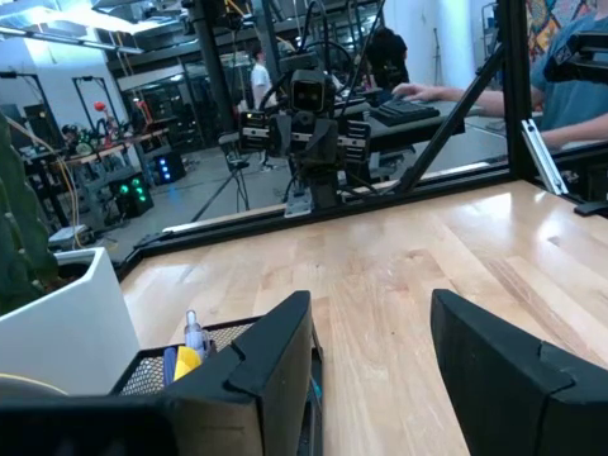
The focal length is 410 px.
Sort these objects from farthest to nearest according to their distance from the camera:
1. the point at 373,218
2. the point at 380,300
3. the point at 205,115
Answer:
the point at 205,115, the point at 373,218, the point at 380,300

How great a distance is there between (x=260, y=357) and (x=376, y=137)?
1.208 m

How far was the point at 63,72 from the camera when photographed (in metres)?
4.792

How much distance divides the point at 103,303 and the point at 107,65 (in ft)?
17.435

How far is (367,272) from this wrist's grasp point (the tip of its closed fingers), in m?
0.428

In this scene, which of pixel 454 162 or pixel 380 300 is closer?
pixel 380 300

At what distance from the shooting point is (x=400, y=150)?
1.317m

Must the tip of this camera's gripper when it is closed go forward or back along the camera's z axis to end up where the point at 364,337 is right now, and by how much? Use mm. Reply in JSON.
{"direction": "forward", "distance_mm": 292}

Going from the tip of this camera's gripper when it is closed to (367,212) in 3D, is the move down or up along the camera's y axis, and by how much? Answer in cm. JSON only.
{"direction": "up", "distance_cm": 4.9}

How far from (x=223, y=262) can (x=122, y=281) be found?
0.180 metres

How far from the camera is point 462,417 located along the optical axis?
0.276 feet

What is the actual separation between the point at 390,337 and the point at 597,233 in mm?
307

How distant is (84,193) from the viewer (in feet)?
15.307

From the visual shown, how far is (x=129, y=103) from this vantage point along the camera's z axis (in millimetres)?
4900

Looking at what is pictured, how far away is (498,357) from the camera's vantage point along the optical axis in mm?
68

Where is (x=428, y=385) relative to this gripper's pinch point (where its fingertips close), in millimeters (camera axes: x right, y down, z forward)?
(83, 106, 211)

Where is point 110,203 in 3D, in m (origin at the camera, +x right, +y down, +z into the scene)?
(-2.173, -0.277, 4.761)

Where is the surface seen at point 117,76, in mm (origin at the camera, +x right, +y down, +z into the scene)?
(-2152, -1749, 4874)

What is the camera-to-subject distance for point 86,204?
473.4 centimetres

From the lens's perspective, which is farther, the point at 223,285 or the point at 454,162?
the point at 454,162

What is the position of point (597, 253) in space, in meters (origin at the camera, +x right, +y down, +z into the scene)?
(0.331, 0.029, 0.439)

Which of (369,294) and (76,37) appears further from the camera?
(76,37)

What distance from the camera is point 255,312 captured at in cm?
50.2

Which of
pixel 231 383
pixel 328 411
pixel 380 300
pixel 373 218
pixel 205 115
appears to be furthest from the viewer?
pixel 205 115

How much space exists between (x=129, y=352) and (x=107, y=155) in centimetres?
487.4

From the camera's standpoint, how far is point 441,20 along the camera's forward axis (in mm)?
4520
